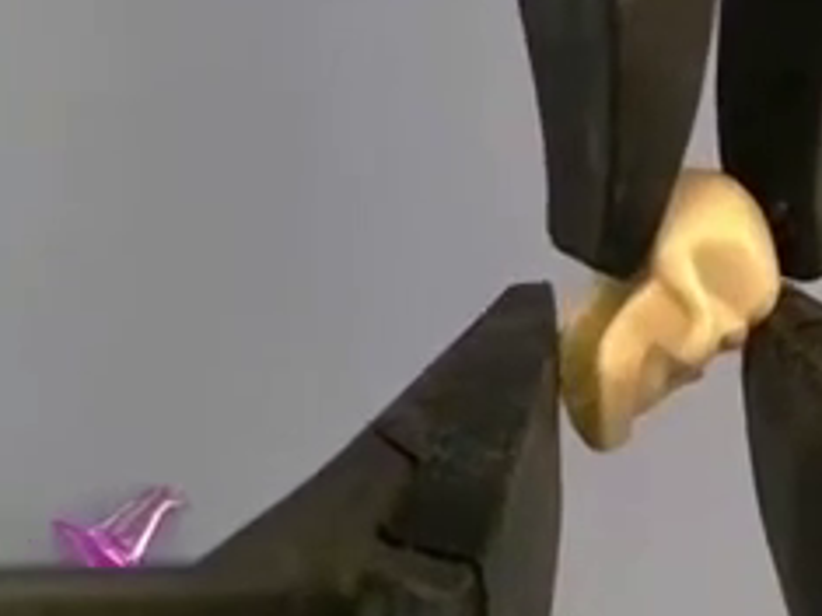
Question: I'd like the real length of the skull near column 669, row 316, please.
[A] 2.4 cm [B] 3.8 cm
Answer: A

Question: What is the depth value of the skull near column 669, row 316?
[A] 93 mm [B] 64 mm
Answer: A

